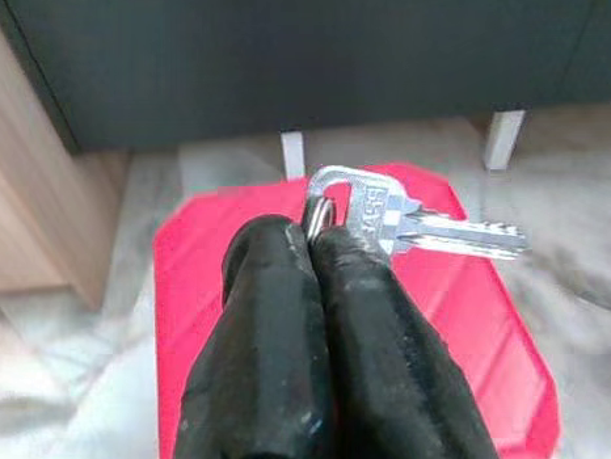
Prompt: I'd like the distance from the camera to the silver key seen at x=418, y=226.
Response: 10.7 cm

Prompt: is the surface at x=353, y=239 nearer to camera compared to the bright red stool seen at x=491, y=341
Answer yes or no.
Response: yes

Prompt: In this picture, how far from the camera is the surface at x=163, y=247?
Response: 44.5 cm

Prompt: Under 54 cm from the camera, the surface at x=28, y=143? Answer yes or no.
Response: no

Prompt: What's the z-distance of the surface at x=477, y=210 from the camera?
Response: 104.0 cm

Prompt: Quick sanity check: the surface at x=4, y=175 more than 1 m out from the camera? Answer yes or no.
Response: no

